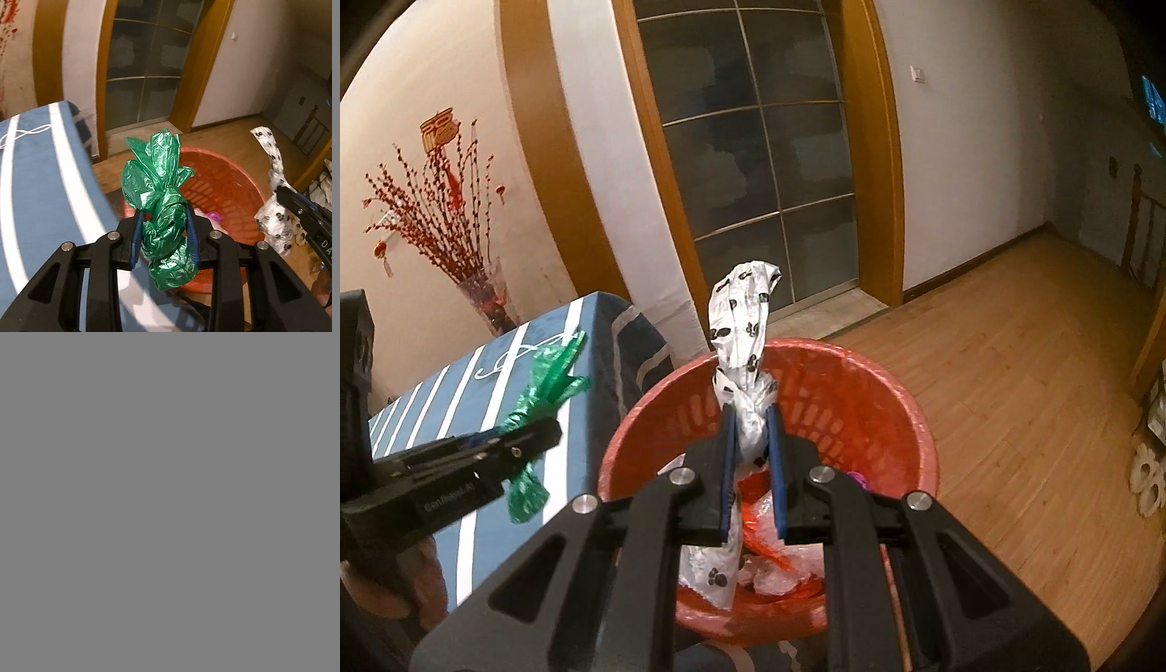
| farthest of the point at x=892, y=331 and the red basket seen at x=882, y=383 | The point at x=892, y=331. |
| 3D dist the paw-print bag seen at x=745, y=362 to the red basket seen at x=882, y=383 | 18 cm. |
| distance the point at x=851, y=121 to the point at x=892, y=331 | 106 cm. |
